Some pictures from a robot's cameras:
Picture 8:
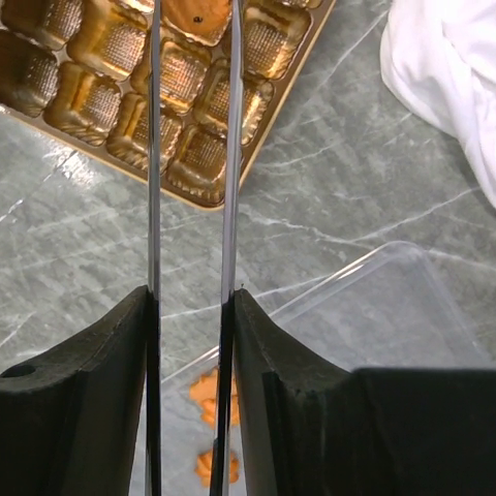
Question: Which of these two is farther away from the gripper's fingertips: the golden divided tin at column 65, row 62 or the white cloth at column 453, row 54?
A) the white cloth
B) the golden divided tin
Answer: A

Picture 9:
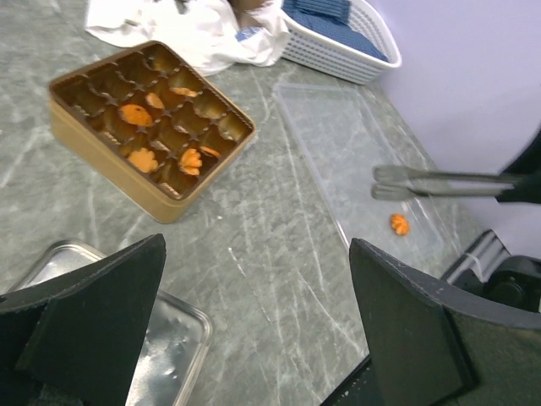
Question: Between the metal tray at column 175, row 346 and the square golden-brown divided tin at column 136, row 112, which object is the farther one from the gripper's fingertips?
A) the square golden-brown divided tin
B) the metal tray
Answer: A

